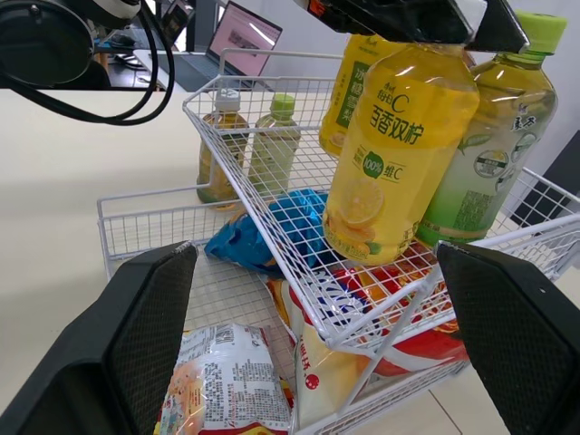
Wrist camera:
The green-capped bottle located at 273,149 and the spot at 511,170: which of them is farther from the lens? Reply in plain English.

Of the pair the green-capped bottle located at 273,149 and the spot at 511,170, the one farther out is the green-capped bottle located at 273,149.

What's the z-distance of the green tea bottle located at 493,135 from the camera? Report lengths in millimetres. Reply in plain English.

Measured from the camera, the green tea bottle located at 493,135 is 199 mm away.

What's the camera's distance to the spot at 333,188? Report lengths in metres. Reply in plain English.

From the viewpoint of this photo, the spot at 333,188 is 0.229 m away.

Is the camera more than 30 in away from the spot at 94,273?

No.

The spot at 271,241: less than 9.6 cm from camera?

No.

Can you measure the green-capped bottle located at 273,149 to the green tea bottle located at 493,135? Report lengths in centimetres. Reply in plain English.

Measured in 3D, the distance from the green-capped bottle located at 273,149 to the green tea bottle located at 493,135 is 26.8 cm.

